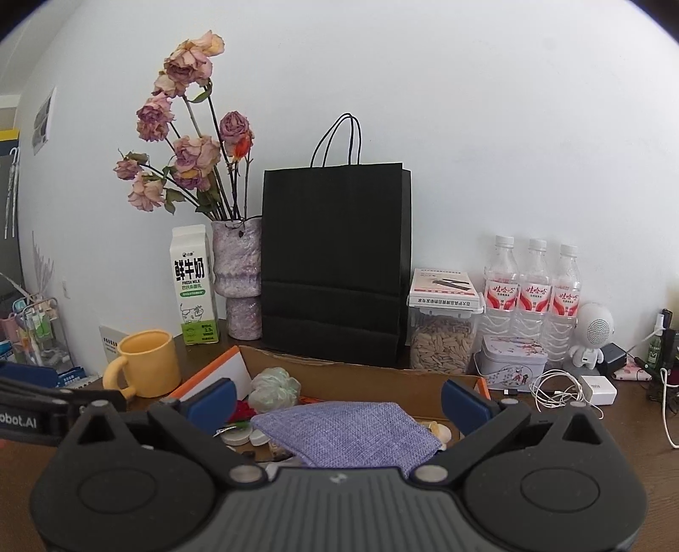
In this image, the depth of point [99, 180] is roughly 840 mm.
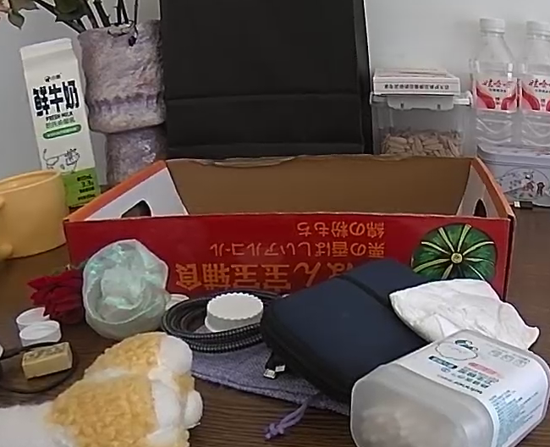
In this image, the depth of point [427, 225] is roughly 418 mm.
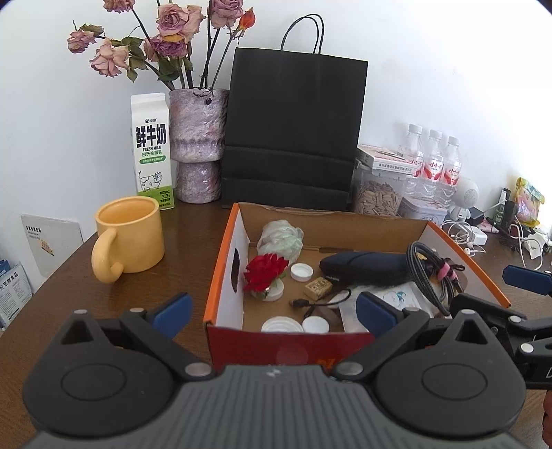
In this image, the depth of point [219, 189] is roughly 546 mm.
